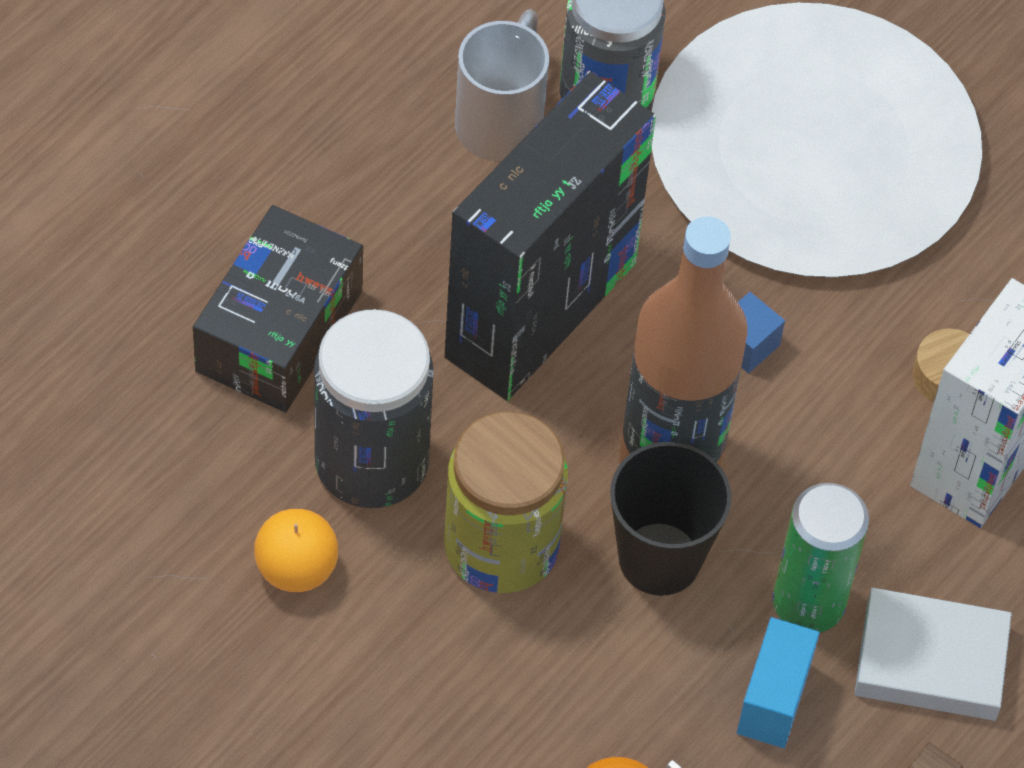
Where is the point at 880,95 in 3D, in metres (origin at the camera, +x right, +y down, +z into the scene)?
(0.290, -0.227, 2.781)

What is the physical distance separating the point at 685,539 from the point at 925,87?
45.0 centimetres

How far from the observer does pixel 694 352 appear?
95.16 inches

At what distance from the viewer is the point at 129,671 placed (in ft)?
8.19

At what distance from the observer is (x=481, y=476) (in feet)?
8.02

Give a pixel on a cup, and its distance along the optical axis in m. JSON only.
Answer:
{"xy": [667, 514], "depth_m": 2.564}

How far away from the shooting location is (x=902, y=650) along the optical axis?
2508 millimetres

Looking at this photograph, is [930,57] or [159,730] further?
[930,57]

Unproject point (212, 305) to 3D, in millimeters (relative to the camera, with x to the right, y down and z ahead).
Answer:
(-218, -57, 2581)

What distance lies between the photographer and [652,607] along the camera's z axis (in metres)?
2.54

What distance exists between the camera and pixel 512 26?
8.844ft

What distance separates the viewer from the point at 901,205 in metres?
2.72

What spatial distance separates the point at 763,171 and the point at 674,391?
1.127 ft

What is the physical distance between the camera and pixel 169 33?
2.79 metres

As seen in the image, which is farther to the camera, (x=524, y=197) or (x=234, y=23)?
(x=234, y=23)

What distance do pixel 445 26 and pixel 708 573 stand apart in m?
0.52

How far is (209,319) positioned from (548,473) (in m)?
0.30

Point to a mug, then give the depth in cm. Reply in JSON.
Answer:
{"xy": [500, 86], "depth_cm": 276.3}
